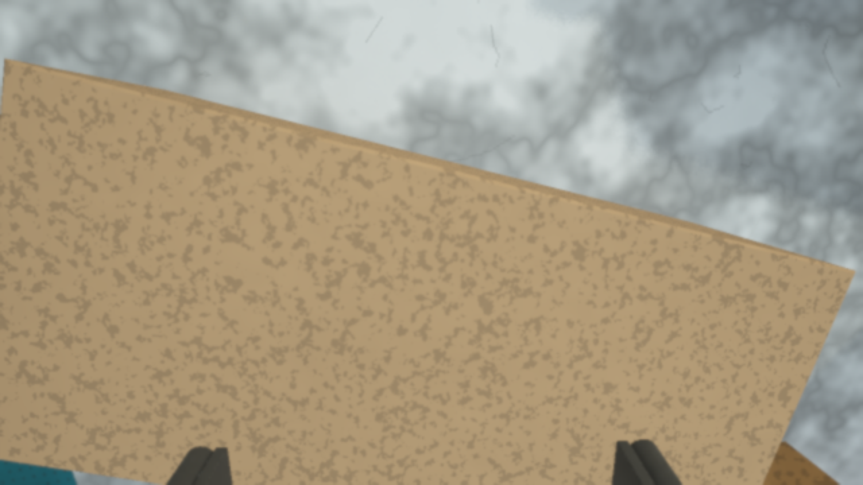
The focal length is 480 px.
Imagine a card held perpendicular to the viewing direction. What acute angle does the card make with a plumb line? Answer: Approx. 77 deg
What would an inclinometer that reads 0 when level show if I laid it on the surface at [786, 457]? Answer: Approx. 90 deg
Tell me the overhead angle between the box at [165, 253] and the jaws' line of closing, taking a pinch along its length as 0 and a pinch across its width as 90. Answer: Approx. 14 deg
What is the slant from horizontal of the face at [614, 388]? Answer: Approx. 0 deg
